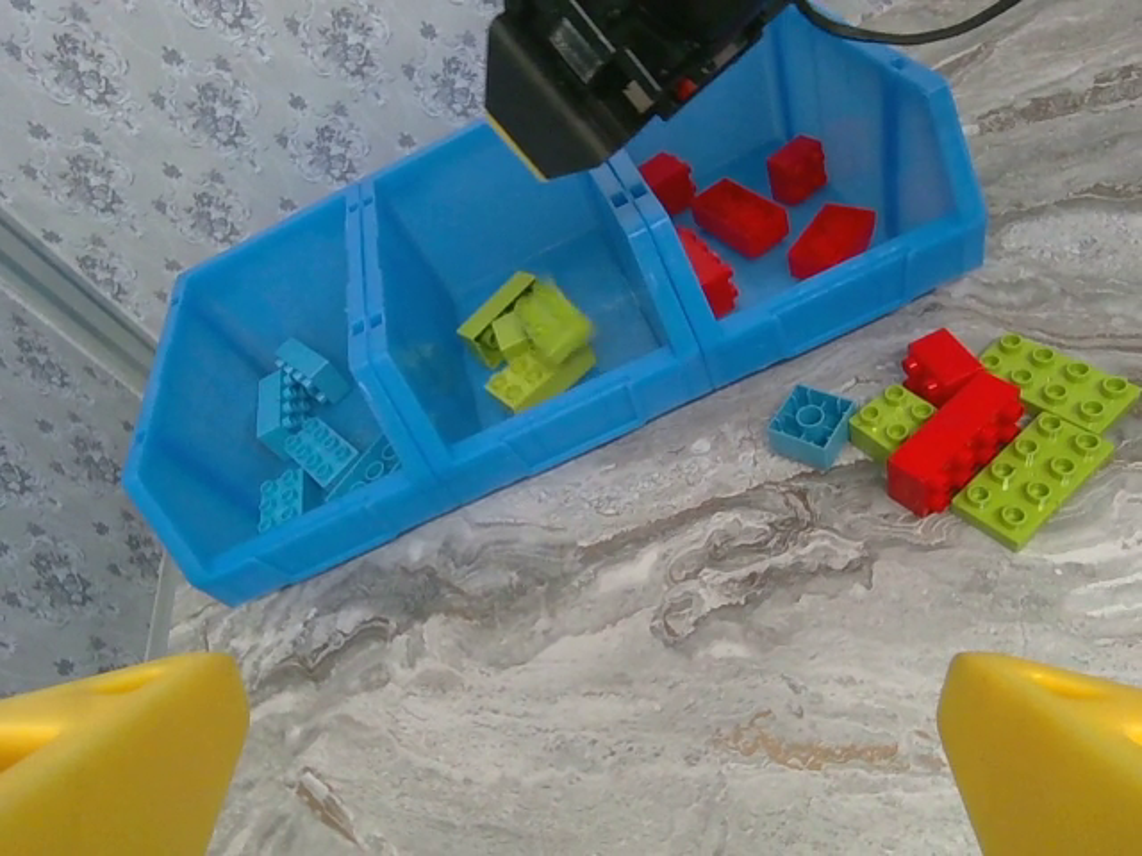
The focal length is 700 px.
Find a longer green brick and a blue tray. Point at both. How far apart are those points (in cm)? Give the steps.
Longer green brick: pixel (898, 411), depth ≈ 33.4 cm
Blue tray: pixel (882, 111), depth ≈ 36.7 cm
Offset across the image ≈ 16.0 cm
Depth offset = 36.7 - 33.4 = 3.3 cm
Total distance = √(offset across the image² + depth offset²) = √(16.0² + 3.3²) = 16.3 cm
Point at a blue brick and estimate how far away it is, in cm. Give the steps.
Pixel: (810, 423)
Opposite edges: (778, 413), (846, 439)
Size in the image = √((846 - 778)² + (439 - 413)²) = 73 px
Real size ≈ 3.6 cm
Depth = focal length · real size / size in the image = 700 · 3.6 / 73 = 34.5 cm
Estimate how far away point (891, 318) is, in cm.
39.3
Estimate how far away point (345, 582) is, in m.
0.420
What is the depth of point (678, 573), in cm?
34.6
